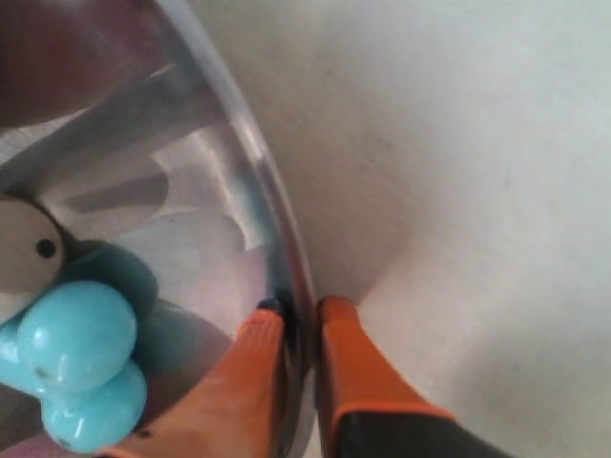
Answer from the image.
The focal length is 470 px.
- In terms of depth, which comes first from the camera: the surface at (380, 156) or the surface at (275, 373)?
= surface at (275, 373)
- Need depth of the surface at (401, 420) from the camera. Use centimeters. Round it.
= 7
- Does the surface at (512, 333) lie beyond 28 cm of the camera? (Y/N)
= N
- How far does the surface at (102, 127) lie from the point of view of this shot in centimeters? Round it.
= 13
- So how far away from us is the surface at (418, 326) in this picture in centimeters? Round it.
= 13
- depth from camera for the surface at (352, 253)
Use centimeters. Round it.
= 13
